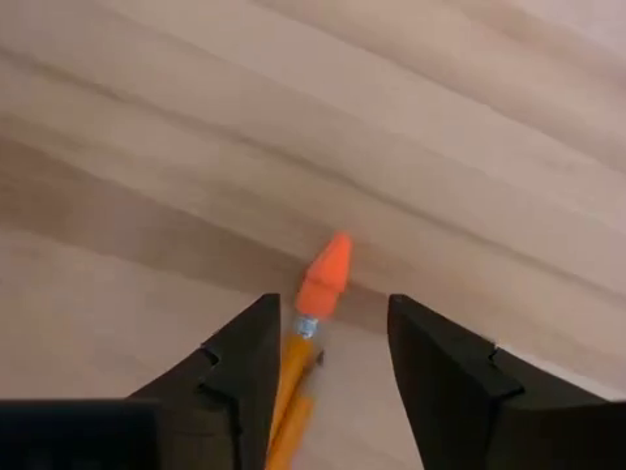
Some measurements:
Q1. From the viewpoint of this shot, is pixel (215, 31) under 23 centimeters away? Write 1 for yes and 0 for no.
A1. 1

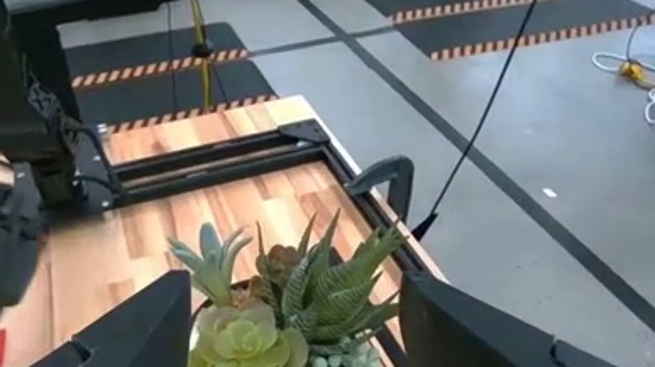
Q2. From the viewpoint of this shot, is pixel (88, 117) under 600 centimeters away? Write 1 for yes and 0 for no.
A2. 1

